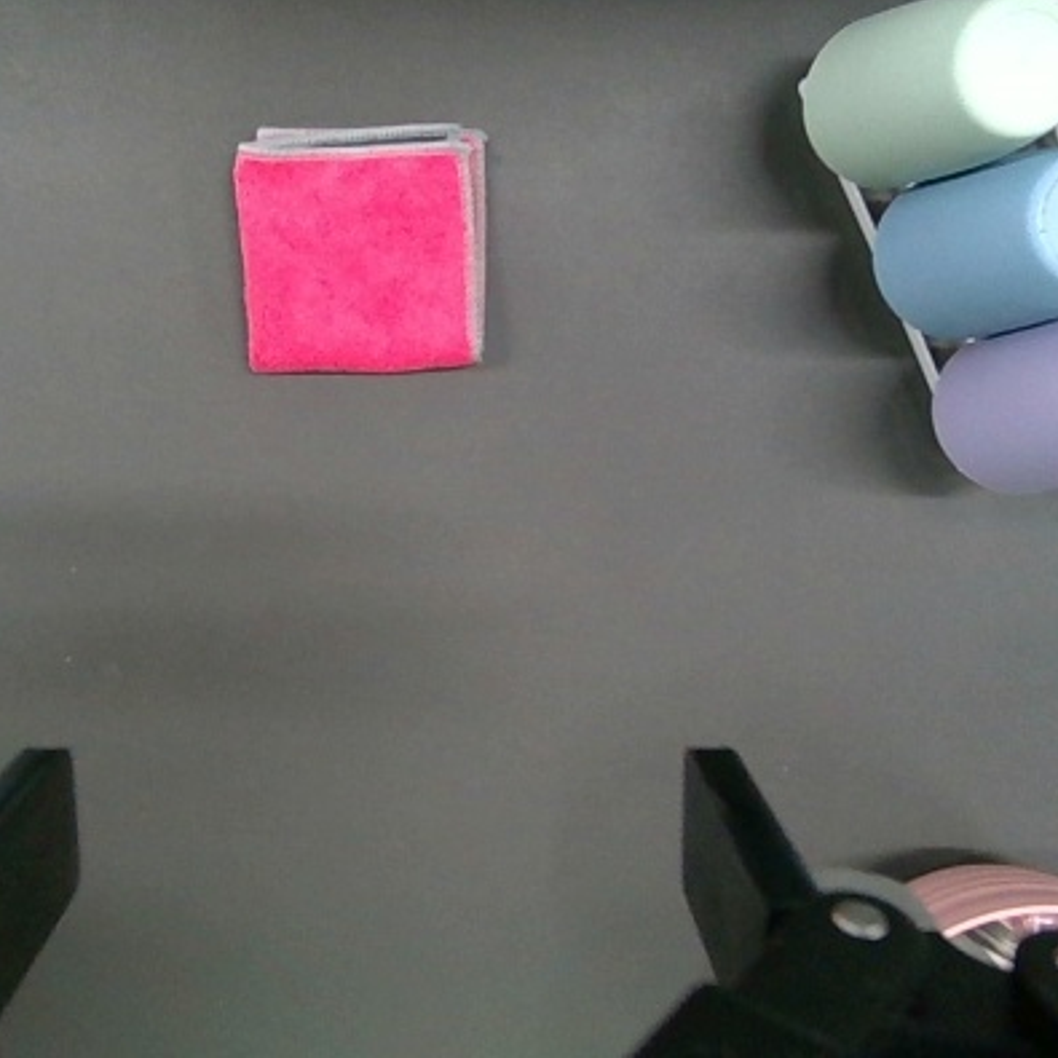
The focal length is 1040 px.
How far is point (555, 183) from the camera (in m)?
0.529
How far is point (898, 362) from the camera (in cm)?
53.7
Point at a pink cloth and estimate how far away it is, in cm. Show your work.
Location: (362, 220)
Edge pixels: (242, 249), (483, 249)
Span in pixels = 483 - 242 = 241 px
Actual span ≈ 12.2 cm
Depth = focal length * actual span / span in pixels = 1040 * 12.2 / 241 = 52.6 cm
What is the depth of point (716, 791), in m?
0.133
